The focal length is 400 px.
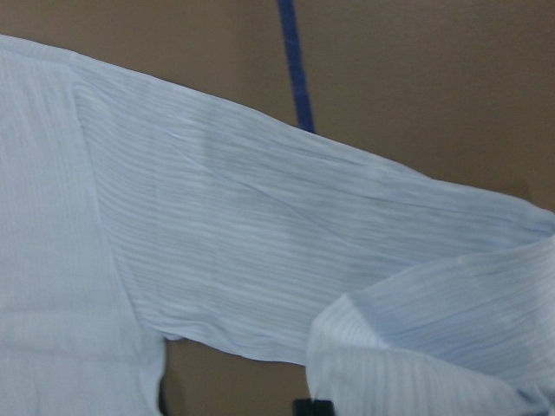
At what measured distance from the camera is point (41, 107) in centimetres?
31.2

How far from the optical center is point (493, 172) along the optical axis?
0.221 meters

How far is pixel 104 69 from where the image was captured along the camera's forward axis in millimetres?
291

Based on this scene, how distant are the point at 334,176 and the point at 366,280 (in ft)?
0.221

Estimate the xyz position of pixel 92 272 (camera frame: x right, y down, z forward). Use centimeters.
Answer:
(-14.3, 5.1, 30.9)

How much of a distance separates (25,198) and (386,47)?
0.973 ft

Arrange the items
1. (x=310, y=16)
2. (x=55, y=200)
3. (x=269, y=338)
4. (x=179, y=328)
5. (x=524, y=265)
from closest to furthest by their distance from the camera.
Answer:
(x=524, y=265)
(x=310, y=16)
(x=269, y=338)
(x=179, y=328)
(x=55, y=200)

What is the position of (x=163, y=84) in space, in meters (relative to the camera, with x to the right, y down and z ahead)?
(-0.080, -0.085, 0.280)

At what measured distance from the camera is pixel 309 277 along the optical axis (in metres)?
0.259

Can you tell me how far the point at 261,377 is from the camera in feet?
0.908

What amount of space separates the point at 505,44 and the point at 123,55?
24.5 centimetres

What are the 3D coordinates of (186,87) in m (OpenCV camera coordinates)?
(-0.063, -0.081, 0.274)

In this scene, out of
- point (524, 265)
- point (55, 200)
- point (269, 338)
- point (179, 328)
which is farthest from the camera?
point (55, 200)

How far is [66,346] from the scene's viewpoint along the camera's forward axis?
1.067ft

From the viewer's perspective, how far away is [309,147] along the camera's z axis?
0.252 m

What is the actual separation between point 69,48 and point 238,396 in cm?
28.5

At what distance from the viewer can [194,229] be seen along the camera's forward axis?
282 mm

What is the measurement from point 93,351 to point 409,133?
0.285m

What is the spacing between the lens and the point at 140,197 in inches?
11.51

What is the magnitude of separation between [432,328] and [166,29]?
25.9cm

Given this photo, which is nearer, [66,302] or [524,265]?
[524,265]

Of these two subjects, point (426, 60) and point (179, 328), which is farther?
point (179, 328)
